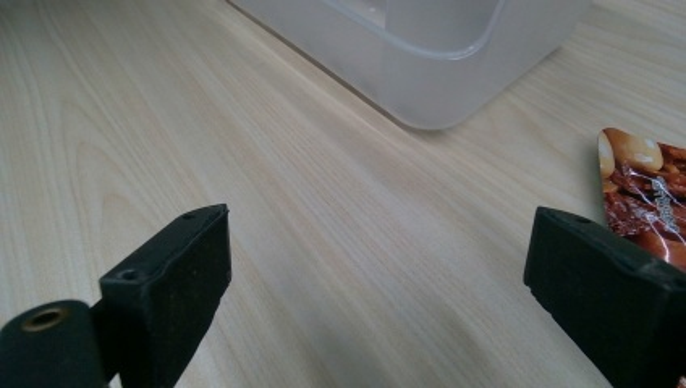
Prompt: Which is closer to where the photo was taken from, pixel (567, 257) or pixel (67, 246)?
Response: pixel (567, 257)

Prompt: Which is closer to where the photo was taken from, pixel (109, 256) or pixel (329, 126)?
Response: pixel (109, 256)

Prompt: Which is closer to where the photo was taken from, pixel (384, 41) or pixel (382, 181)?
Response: pixel (384, 41)

